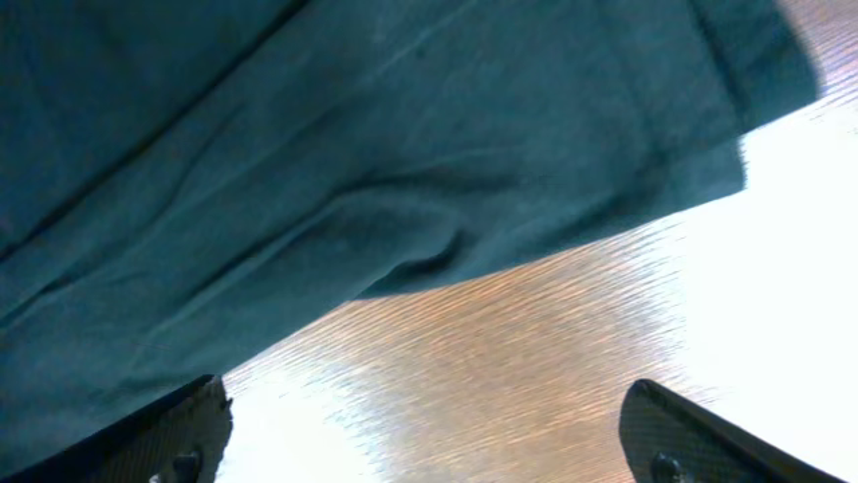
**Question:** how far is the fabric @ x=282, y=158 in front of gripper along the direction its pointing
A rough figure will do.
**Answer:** 12cm

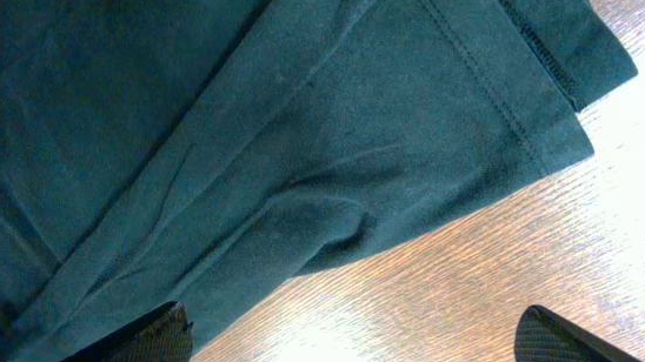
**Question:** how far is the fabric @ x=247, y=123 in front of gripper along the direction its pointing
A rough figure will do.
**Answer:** 14cm

